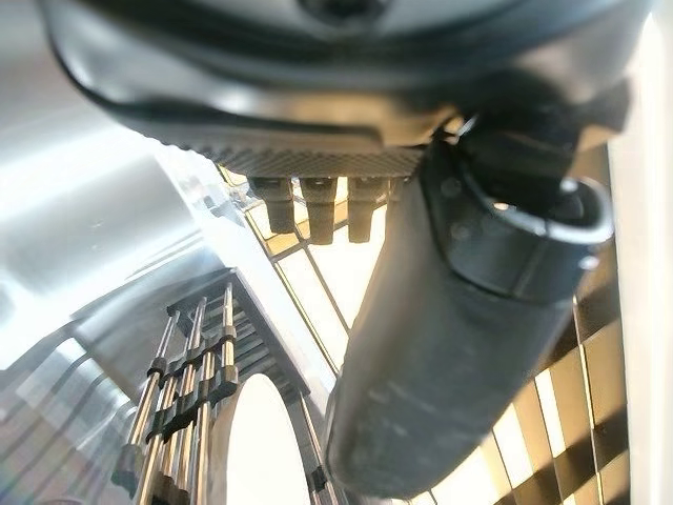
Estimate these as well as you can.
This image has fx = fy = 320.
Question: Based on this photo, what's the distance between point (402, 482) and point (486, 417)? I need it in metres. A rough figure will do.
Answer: About 0.03 m.

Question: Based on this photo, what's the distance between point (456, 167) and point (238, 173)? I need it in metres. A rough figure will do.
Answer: About 0.06 m.

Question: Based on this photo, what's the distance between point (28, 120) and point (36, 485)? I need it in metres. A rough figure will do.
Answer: About 0.26 m.

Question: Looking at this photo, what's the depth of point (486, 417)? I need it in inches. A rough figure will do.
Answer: The depth is 3 in.

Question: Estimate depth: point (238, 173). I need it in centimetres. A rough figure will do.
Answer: Close to 8 cm.

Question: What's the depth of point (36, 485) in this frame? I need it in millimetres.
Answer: About 152 mm from the camera.

